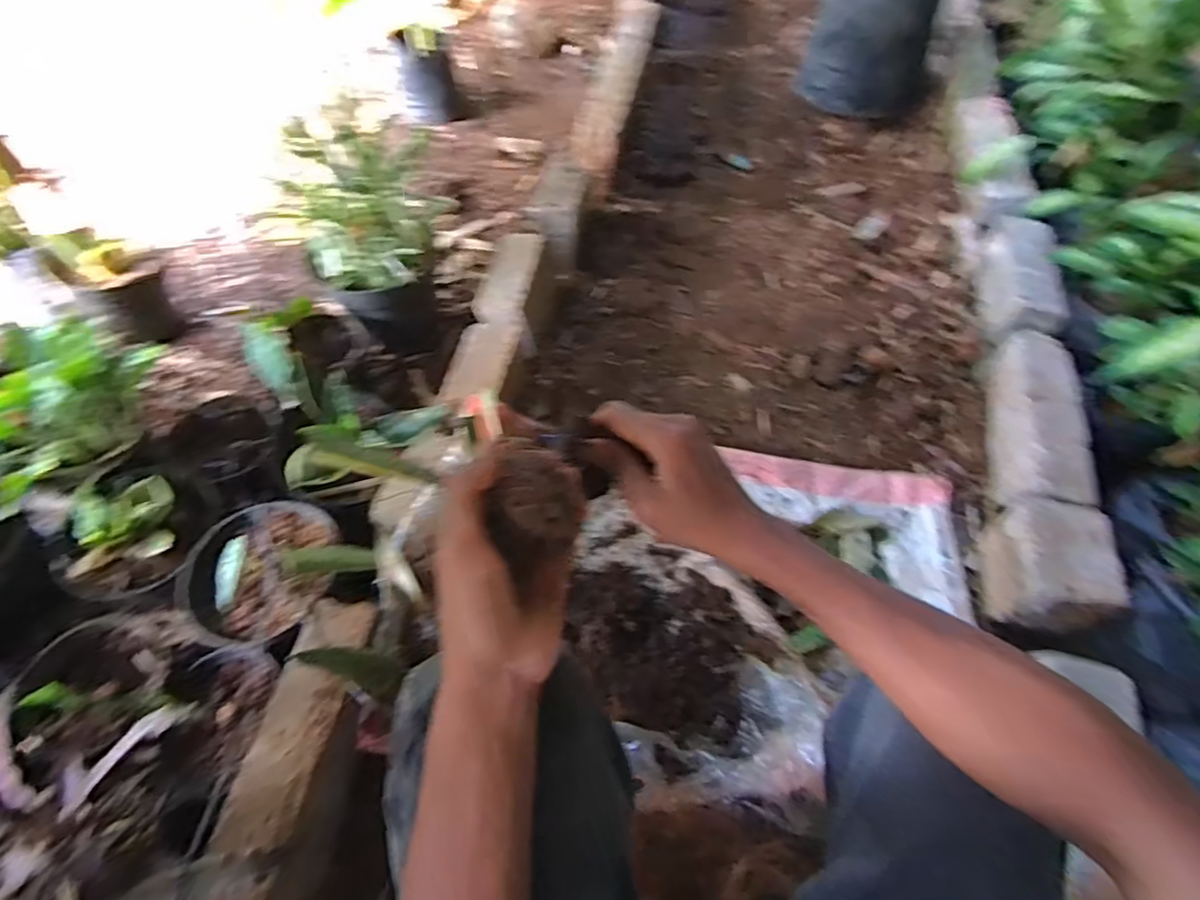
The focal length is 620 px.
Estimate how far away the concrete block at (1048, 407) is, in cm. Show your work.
Edges: (1038, 332), (1044, 497)
True span ≈ 25.3 cm
Span in pixels = √((1044 - 1038)² + (497 - 332)²) = 165 px
Distance from the camera = focal length × true span / span in pixels = 620 × 25.3 / 165 = 95.1 cm
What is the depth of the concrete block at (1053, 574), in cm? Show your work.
Edges: (978, 565), (1123, 566)
True span ≈ 19.1 cm
Span in pixels = √((1123 - 978)² + (566 - 565)²) = 145 px
Distance from the camera = focal length × true span / span in pixels = 620 × 19.1 / 145 = 81.7 cm
